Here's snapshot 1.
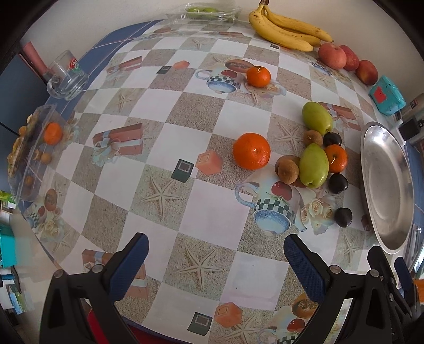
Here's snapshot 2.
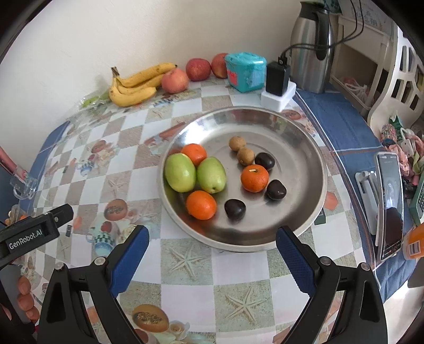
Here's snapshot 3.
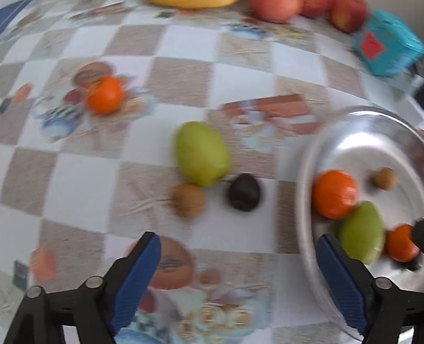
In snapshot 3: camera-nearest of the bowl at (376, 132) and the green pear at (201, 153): the green pear
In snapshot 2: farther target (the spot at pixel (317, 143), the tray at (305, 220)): the spot at pixel (317, 143)
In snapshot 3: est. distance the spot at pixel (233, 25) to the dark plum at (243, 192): 22.7 cm
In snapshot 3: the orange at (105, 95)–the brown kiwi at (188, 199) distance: 11.6 cm
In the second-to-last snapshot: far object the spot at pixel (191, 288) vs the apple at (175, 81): the apple at (175, 81)
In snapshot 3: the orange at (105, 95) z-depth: 17.8 cm
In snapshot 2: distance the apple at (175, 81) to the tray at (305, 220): 39.7 cm
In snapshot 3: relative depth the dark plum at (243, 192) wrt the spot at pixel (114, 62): -6.0 cm
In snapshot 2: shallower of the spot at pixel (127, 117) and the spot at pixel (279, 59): the spot at pixel (279, 59)
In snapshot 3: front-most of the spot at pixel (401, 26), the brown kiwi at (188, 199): the brown kiwi at (188, 199)
